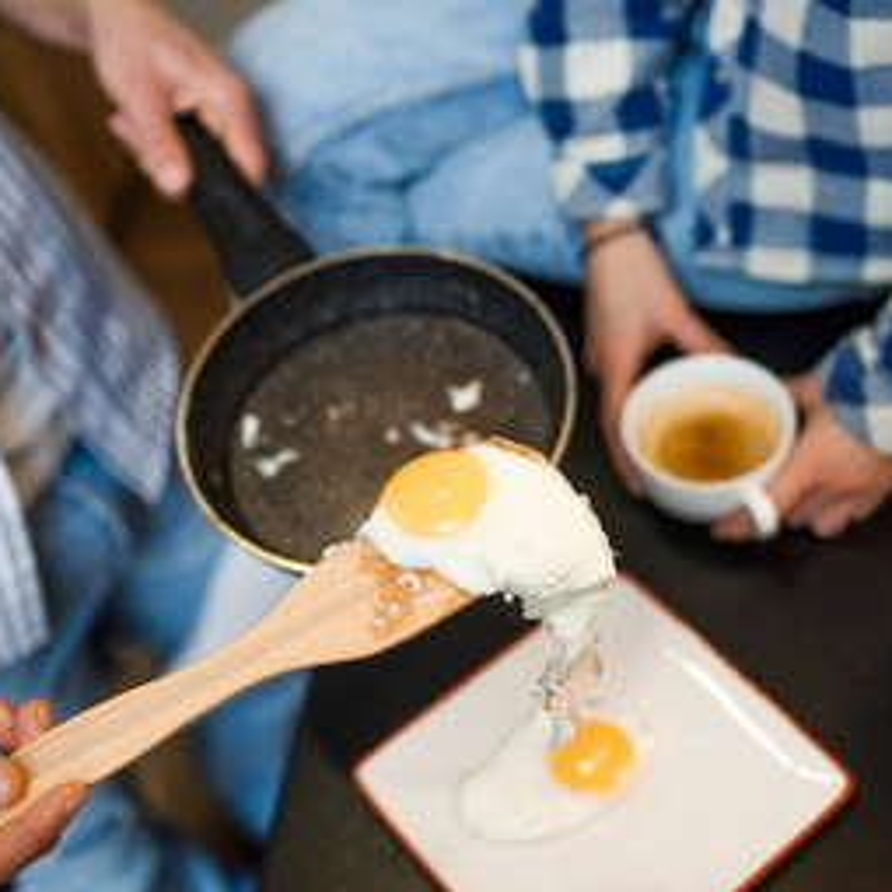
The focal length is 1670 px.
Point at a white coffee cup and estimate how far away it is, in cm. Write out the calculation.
Position in the image: (711, 439)
Endpoints: (659, 365), (778, 529)
Size in pixels = √((778 - 659)² + (529 - 365)²) = 203 px
Real size ≈ 11.0 cm
Depth = focal length × real size / size in pixels = 1670 × 11.0 / 203 = 90.5 cm
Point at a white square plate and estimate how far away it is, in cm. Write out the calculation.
Position in the image: (634, 844)
Endpoints: (421, 865), (820, 746)
Size in pixels = √((820 - 421)² + (865 - 746)²) = 416 px
Real size ≈ 20.2 cm
Depth = focal length × real size / size in pixels = 1670 × 20.2 / 416 = 81.1 cm
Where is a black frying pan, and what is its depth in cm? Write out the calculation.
Position in the image: (348, 372)
Endpoints: (187, 379), (571, 358)
Size in pixels = √((571 - 187)² + (379 - 358)²) = 385 px
Real size ≈ 21.4 cm
Depth = focal length × real size / size in pixels = 1670 × 21.4 / 385 = 92.8 cm
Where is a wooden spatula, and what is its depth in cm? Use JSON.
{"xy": [159, 708], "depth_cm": 70.2}
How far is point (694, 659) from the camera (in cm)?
84.9
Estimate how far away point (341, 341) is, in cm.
94.8
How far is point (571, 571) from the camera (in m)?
0.713
